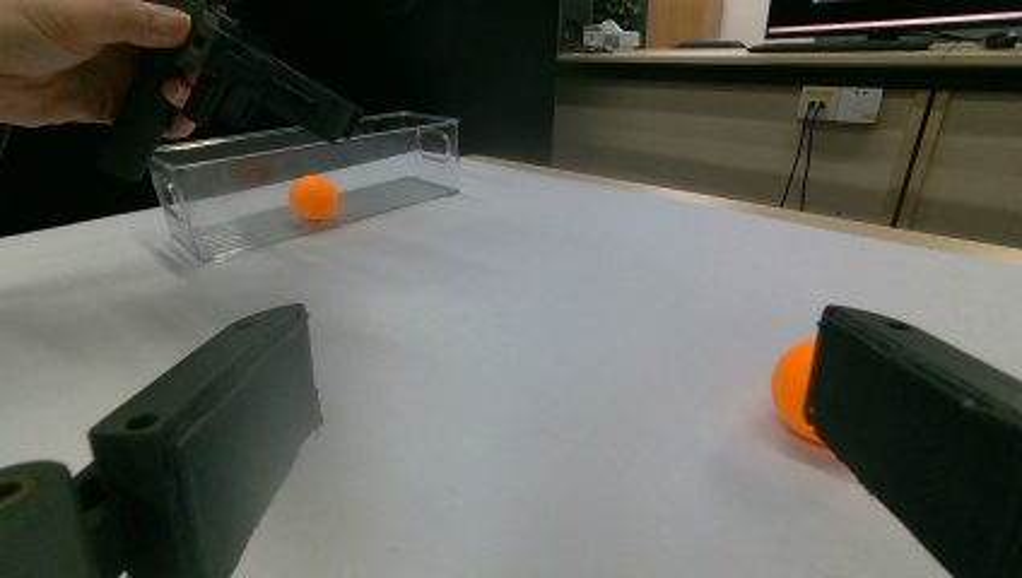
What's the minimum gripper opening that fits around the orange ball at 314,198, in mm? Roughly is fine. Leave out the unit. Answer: 38
